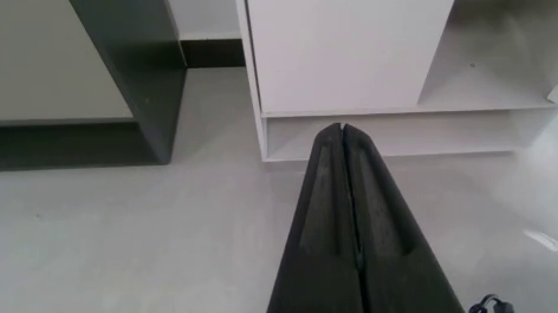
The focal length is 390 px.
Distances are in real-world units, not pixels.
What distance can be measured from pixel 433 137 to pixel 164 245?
486mm

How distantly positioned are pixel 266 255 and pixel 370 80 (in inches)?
11.89

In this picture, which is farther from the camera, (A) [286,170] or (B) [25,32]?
(A) [286,170]

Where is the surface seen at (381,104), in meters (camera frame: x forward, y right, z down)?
(0.568, 0.154, -0.078)

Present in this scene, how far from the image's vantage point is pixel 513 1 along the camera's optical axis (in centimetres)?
65.4

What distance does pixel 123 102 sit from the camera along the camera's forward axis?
55.5 centimetres

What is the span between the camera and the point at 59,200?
2.179 feet

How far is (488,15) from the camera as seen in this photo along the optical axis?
26.18 inches

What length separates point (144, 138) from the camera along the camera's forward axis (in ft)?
2.039

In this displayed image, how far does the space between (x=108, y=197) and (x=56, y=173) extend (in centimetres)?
11.2

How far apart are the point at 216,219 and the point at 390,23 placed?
39.3 cm

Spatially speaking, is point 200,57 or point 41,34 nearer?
point 41,34

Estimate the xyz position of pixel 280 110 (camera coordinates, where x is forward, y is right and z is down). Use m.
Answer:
(0.573, 0.004, -0.068)

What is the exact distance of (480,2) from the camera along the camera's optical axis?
2.230 feet

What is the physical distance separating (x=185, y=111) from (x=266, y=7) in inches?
14.79

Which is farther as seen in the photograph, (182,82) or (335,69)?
(182,82)

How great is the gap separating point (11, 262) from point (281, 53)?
51.0 centimetres

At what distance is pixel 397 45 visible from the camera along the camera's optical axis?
48.0 centimetres

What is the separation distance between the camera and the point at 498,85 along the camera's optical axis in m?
0.579

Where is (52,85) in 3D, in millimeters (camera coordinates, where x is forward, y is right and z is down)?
(525, -293, -92)

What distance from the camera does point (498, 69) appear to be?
59.8 cm
